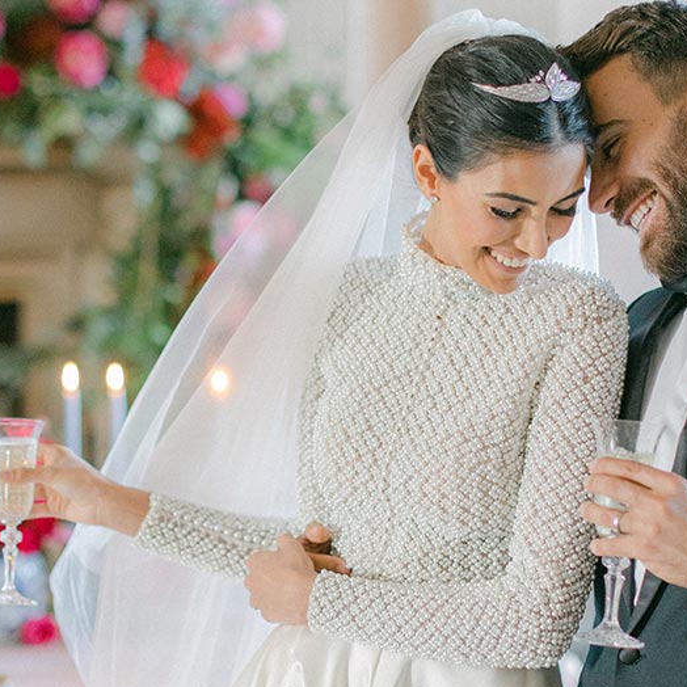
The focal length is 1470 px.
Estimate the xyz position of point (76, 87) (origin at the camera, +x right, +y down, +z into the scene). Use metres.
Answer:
(-0.76, -0.73, 4.15)

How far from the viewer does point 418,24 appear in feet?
14.5

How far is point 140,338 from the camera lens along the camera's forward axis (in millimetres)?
4371

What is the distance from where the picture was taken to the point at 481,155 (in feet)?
6.53

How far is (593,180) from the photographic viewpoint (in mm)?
2110

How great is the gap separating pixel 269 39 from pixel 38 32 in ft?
2.18

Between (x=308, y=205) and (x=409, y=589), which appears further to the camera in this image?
(x=308, y=205)

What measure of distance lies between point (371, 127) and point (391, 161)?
0.06 meters

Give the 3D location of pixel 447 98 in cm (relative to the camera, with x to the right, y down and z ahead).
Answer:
(15, -34, 207)

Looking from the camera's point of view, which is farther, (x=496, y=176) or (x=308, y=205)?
(x=308, y=205)

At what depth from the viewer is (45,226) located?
4.76 meters

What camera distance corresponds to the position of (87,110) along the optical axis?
4.19 meters

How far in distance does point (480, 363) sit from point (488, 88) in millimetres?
376

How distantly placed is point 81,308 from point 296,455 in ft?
8.24

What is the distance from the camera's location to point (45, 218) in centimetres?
475

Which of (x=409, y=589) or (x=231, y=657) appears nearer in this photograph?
(x=409, y=589)

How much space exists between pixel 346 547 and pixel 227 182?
2373 mm

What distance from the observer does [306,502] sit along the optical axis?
222 cm

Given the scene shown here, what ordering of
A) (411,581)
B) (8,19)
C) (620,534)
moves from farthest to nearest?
(8,19) > (411,581) > (620,534)

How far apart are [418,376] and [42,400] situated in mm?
2879

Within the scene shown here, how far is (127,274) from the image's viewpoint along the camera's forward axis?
450 centimetres

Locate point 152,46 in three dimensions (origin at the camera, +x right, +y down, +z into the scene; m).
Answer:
(-0.54, -0.84, 4.13)

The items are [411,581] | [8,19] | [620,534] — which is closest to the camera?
[620,534]
